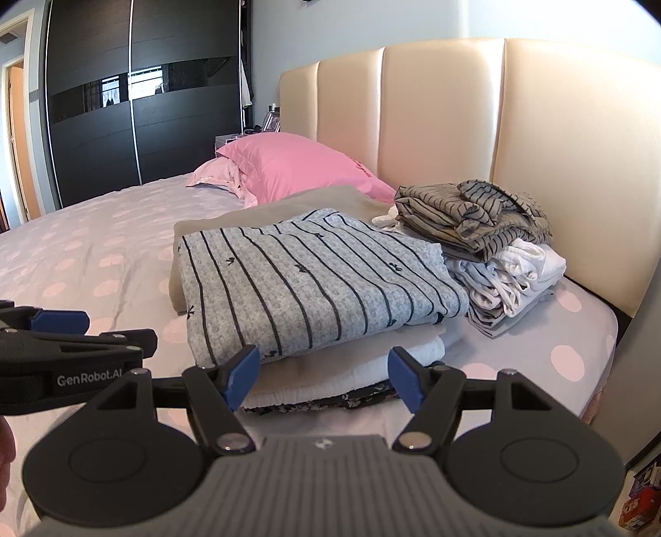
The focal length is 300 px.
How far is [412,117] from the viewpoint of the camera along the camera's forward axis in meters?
0.82

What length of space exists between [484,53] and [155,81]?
2.40 metres

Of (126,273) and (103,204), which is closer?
(126,273)

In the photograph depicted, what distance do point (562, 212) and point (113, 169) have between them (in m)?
2.68

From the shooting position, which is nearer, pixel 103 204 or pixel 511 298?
pixel 511 298

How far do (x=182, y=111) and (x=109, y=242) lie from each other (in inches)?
73.34

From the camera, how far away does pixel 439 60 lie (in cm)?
66.6

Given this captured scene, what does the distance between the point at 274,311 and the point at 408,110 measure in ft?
2.73

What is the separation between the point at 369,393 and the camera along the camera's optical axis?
0.33 metres

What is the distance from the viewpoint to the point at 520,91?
1.708ft

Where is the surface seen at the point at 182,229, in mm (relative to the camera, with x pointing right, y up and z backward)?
(-312, 106, -618)

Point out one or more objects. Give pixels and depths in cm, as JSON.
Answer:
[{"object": "cream headboard", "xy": [434, 123], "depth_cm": 77.2}, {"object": "loosely folded olive striped garment", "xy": [467, 215], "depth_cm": 39.8}]

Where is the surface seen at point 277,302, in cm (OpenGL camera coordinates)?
(-4.5, -2.4, -28.8)

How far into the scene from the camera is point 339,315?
281 mm

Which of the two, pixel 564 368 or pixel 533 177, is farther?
pixel 533 177

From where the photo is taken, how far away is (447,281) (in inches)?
14.05

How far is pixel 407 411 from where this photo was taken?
12.50 inches

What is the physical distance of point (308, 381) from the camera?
0.986 ft
